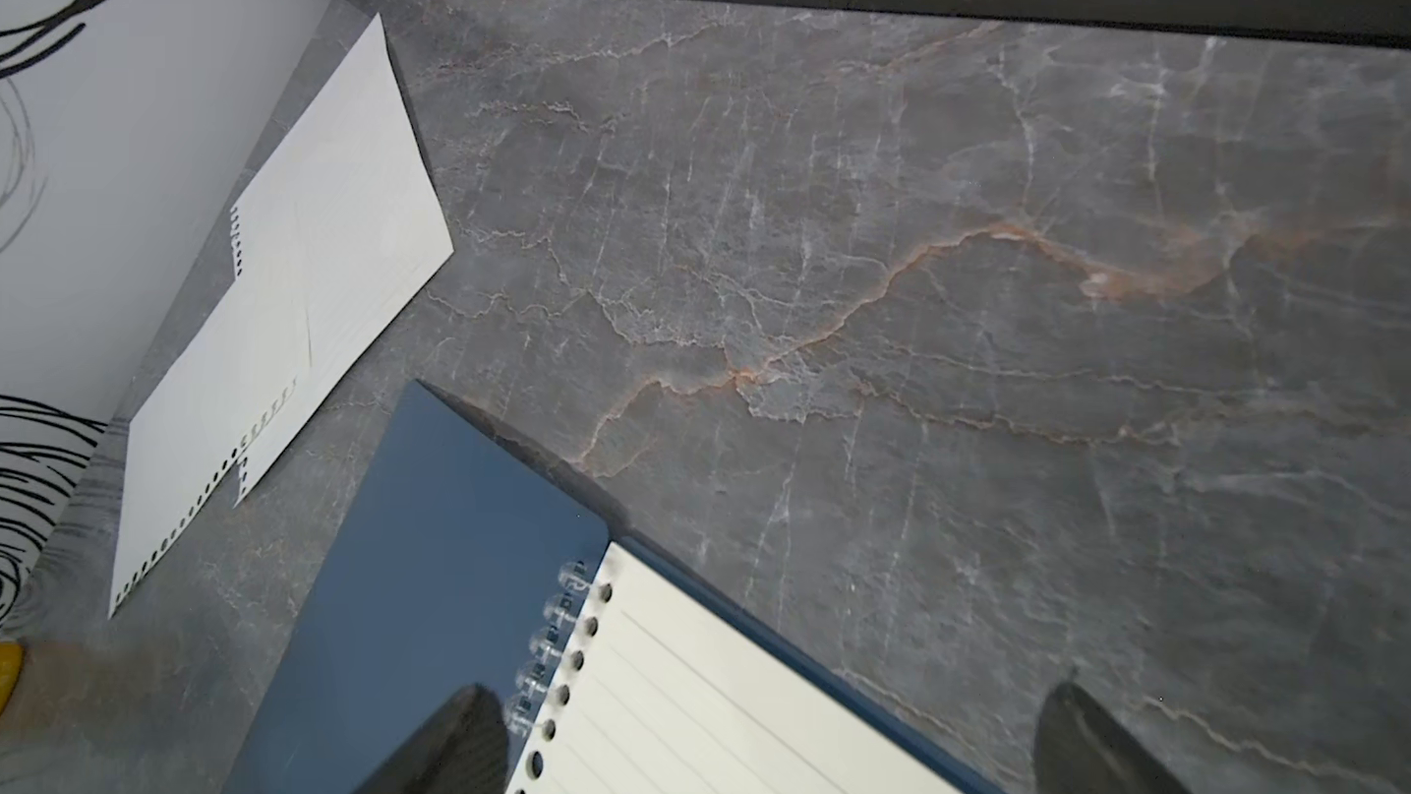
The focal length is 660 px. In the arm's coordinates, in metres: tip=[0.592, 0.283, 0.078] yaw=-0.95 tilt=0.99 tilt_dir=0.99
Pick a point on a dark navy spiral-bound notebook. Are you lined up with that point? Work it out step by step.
Dark navy spiral-bound notebook: pixel (451, 595)
Going straight down, the gripper lands at: (909, 701)
Offset right in the image: about -0.164 m
Offset up in the image: about 0.026 m
Image right, in the arm's axes = (cos(yaw), sin(yaw)) = (cos(-0.95), sin(-0.95)) = (0.582, -0.813)
Image up, in the arm's axes = (-sin(yaw), cos(yaw)) = (0.813, 0.582)
Move = offset right * image right + offset up * image up = -0.164 * (0.582, -0.813) + 0.026 * (0.813, 0.582) = (-0.074, 0.148) m
Goal = tip + move = (0.592, 0.283) + (-0.074, 0.148) = (0.518, 0.431) m
Length of the move = sqrt((-0.074)^2 + 0.148^2) = 0.165 m
Lined up (within 0.02 m)? 0.165 >= 0.02, so no
